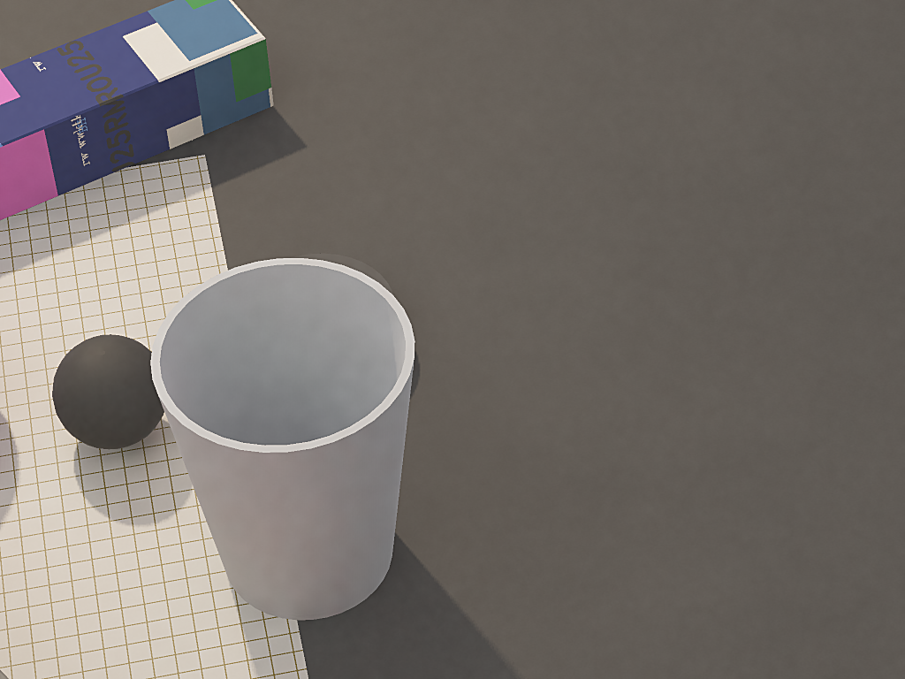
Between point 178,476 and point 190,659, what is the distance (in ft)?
0.28

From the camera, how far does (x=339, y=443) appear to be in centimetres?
78.7

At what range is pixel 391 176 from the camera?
102.4cm

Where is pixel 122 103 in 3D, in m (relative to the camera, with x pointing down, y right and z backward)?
(-0.096, -0.135, -1.008)

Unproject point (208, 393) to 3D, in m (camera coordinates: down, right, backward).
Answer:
(0.019, -0.085, -0.855)

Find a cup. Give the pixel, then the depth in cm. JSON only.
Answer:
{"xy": [290, 387], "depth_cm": 87.5}

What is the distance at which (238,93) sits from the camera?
103.9 cm

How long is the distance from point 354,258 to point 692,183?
0.14 m

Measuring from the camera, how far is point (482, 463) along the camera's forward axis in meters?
0.92

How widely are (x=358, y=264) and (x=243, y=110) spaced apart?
0.12m

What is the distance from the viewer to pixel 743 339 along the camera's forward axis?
0.95 m

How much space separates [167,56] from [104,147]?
0.05 meters

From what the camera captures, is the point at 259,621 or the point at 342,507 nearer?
the point at 342,507

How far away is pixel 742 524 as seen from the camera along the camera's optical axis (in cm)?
89.2

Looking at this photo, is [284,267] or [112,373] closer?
[284,267]

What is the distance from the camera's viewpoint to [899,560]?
0.88 meters

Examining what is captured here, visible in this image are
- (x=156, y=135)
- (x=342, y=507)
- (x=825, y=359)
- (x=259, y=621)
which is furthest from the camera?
(x=156, y=135)

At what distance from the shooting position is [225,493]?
0.81 meters
